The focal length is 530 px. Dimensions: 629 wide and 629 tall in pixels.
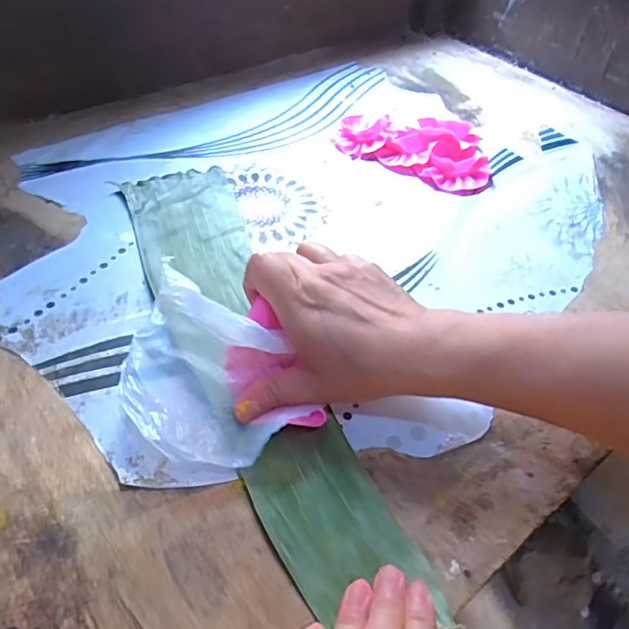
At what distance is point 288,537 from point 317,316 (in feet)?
0.374

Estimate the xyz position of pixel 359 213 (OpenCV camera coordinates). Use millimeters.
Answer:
(38, -86, 450)

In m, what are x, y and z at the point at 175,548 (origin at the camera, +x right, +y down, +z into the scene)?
(-0.069, 0.116, 0.263)

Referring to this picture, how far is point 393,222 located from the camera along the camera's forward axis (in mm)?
443

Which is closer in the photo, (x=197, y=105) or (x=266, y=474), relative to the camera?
(x=266, y=474)

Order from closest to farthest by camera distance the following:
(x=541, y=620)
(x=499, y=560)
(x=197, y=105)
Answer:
1. (x=499, y=560)
2. (x=197, y=105)
3. (x=541, y=620)

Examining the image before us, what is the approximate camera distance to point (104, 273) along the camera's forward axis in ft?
1.270

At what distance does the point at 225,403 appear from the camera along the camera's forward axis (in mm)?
314

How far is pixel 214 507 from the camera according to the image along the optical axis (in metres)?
0.278

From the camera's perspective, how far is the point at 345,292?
0.296m

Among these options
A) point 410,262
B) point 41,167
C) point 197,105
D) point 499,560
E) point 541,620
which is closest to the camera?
point 499,560

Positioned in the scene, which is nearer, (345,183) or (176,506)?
(176,506)

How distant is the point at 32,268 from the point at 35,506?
7.22 inches

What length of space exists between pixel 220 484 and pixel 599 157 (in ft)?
1.618

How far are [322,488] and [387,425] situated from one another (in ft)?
0.184

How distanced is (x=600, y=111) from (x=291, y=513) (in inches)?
22.60

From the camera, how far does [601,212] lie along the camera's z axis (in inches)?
18.53

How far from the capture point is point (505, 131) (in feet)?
1.842

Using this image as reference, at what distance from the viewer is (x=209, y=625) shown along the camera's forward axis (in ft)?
0.790

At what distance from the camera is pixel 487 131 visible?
1.834 feet

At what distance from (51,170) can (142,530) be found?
335 millimetres

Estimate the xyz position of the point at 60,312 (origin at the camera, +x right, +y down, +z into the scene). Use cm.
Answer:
(-17.1, -0.1, 36.1)

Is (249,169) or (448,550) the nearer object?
(448,550)
